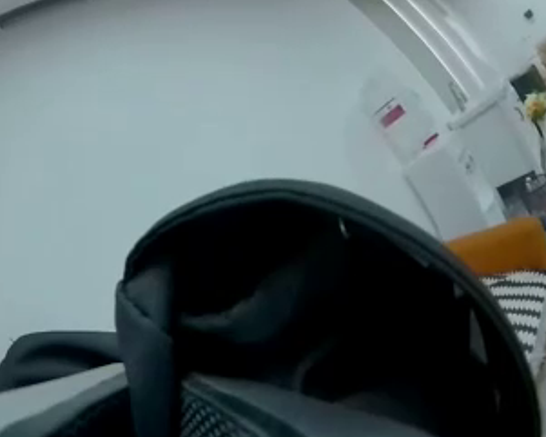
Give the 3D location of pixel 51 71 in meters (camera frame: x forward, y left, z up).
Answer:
(0.977, 1.039, 0.791)

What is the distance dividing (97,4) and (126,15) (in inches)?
9.47

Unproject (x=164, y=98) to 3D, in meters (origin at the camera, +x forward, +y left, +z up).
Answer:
(1.195, 0.487, 0.593)

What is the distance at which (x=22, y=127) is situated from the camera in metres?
0.84

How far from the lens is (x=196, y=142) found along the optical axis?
1189 millimetres

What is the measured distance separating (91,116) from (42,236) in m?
0.60

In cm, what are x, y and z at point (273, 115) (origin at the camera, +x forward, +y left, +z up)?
(144.2, -2.0, 53.8)

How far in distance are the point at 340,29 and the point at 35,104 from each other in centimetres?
229.9

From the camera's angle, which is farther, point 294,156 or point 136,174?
point 294,156

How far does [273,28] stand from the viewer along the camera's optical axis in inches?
69.33

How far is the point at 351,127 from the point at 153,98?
1133mm

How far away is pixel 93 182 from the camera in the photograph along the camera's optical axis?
92.3cm

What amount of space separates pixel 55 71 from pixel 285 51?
1393mm

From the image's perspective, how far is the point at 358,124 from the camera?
172.1 centimetres

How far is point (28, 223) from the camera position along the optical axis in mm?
751

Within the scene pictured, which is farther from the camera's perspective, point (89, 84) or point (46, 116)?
point (89, 84)

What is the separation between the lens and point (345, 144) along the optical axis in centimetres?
160.4

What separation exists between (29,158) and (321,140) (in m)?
1.45

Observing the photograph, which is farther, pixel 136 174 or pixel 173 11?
pixel 173 11

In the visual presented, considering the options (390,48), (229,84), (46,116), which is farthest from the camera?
(390,48)

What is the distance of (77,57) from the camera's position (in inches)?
41.93

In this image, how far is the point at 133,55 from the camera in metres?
1.21

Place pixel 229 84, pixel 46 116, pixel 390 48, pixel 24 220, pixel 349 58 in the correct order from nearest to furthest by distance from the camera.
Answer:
1. pixel 24 220
2. pixel 46 116
3. pixel 229 84
4. pixel 349 58
5. pixel 390 48
